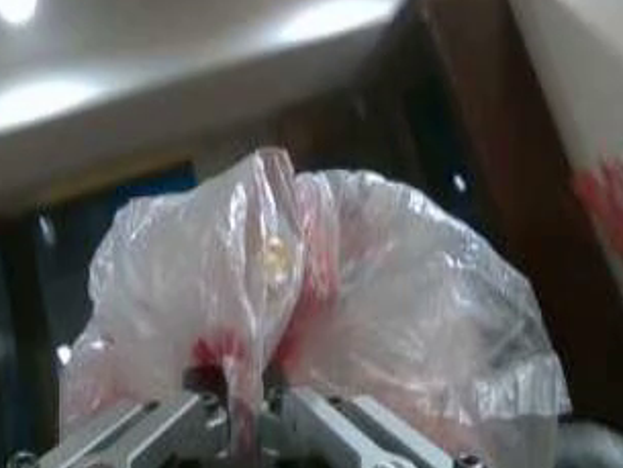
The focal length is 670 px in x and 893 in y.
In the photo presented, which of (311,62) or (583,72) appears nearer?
(583,72)

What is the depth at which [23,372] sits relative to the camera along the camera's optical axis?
3579mm

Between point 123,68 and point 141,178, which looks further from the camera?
point 141,178

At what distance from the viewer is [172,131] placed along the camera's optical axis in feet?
12.492

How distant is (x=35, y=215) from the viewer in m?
3.730

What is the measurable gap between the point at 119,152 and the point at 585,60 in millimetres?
2354

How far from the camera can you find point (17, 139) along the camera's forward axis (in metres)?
3.078

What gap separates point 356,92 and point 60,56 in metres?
1.587

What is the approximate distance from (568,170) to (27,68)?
2.436 metres

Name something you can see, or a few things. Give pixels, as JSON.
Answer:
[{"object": "bag", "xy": [315, 317]}]

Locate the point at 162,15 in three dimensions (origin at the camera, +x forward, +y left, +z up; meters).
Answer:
(3.135, 0.731, 0.800)

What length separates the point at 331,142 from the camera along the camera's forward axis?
13.325 ft

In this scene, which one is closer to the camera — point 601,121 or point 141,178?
point 601,121

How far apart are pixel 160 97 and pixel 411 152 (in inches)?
50.08

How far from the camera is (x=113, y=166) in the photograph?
3.891 metres

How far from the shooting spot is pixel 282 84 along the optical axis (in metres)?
3.906

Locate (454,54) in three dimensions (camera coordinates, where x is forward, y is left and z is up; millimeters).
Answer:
(2957, -589, 579)

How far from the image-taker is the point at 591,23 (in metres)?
2.803
